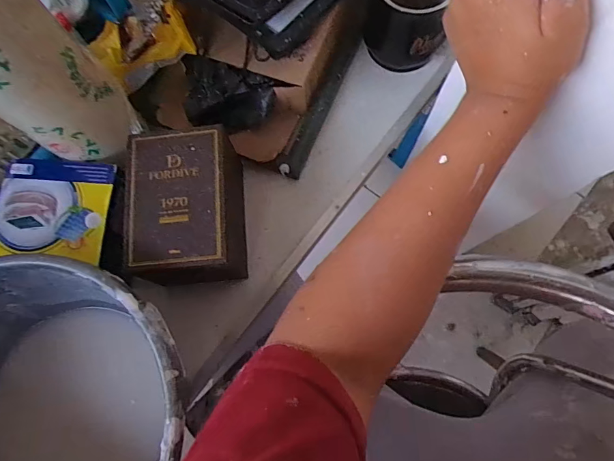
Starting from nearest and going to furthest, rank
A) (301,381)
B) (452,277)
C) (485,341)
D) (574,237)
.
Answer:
(301,381) → (452,277) → (574,237) → (485,341)

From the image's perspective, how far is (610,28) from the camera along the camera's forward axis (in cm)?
24.4

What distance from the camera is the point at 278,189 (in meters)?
0.41

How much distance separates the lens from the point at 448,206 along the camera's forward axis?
0.27 m

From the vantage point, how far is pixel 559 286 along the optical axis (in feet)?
1.06

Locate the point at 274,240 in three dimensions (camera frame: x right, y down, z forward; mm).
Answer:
(-32, 10, 407)

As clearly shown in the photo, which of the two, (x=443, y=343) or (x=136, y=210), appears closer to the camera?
(x=136, y=210)

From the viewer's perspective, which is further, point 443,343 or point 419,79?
point 443,343

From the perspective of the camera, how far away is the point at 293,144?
41.3 centimetres

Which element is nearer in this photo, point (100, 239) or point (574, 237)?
point (100, 239)

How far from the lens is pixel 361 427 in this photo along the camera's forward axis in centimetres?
23.4

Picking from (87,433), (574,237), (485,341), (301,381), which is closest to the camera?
(301,381)

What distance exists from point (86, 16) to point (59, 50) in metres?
0.17

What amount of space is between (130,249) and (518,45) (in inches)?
12.10

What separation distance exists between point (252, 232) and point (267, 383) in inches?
8.02

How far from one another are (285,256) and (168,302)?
0.380ft

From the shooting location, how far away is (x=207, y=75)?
1.297 ft

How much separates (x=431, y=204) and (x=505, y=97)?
86mm

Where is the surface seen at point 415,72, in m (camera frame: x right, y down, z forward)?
(0.116, -0.169, 0.441)

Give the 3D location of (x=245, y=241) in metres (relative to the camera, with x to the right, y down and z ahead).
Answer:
(-0.060, 0.010, 0.406)

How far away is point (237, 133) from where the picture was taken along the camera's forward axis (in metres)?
0.42

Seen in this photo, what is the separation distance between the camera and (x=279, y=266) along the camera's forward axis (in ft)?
1.33

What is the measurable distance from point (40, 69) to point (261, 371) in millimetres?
247
